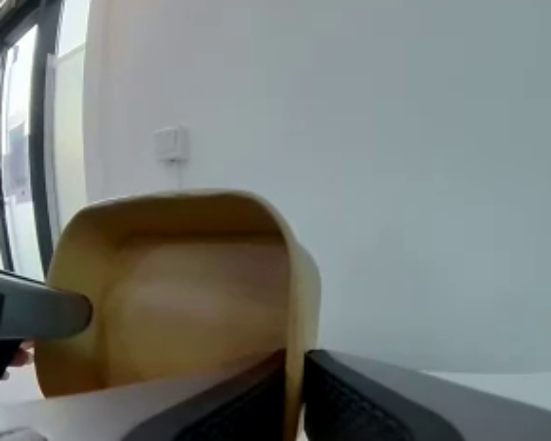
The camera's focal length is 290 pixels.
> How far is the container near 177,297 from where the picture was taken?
The camera is 155 mm from the container near 177,297.
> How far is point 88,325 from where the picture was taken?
The camera is 163 mm from point 88,325.
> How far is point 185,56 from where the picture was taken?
The camera is 664 mm from point 185,56.
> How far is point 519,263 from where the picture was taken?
The camera is 466 mm from point 519,263.
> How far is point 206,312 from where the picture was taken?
The camera is 148 mm from point 206,312.
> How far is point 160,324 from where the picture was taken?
The camera is 156 mm from point 160,324.
